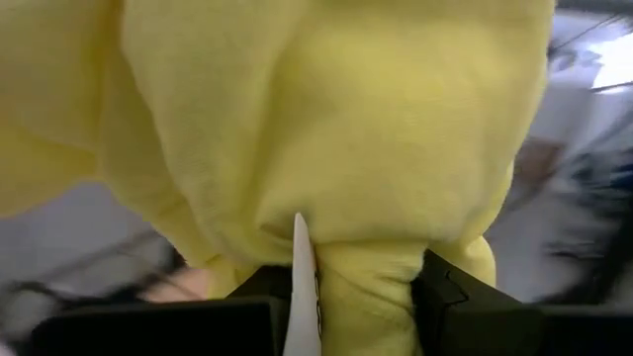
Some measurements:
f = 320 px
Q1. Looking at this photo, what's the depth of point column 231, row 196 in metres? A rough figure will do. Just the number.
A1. 0.09

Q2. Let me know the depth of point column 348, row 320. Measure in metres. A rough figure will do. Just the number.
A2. 0.07

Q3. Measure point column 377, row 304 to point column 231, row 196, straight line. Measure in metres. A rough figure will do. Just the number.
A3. 0.05

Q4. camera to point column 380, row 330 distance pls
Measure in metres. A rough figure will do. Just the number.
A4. 0.07

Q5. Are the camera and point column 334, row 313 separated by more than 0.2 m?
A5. Nope.

